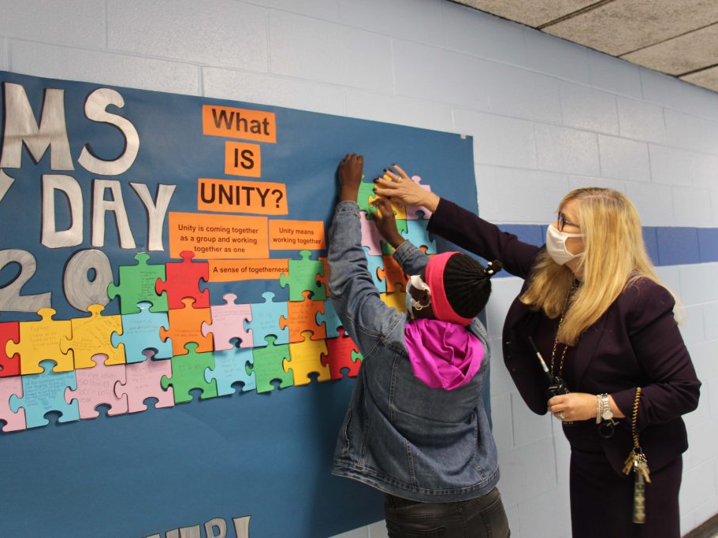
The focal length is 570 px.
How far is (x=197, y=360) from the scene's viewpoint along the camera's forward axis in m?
1.55

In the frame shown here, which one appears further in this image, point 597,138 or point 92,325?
point 597,138

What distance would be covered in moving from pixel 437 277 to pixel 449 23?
1.28m

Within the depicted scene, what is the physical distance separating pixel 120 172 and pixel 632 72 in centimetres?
277

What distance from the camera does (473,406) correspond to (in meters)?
1.58

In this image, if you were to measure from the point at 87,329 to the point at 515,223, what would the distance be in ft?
5.64

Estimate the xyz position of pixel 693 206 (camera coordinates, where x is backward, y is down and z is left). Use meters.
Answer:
(-3.37, -0.37, -2.01)

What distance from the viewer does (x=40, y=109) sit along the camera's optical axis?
1372 mm

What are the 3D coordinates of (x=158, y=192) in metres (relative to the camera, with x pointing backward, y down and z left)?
(-1.52, -0.20, 0.54)

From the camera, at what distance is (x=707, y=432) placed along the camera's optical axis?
325 cm

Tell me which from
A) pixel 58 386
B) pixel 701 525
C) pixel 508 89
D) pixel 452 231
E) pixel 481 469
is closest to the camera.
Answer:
pixel 58 386

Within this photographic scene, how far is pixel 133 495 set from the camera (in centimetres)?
145

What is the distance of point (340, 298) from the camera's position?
1.63m

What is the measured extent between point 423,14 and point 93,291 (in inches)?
60.8

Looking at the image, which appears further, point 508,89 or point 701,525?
point 701,525

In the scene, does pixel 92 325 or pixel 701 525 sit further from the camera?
pixel 701 525

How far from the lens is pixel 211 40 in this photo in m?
1.64

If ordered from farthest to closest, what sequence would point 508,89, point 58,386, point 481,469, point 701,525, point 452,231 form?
point 701,525
point 508,89
point 452,231
point 481,469
point 58,386

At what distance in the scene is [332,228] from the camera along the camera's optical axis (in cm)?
176

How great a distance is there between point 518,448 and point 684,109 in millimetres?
2374

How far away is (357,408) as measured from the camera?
166 cm

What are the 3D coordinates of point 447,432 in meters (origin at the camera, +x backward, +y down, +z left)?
(-1.55, 0.45, -0.24)

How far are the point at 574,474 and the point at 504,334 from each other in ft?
1.70
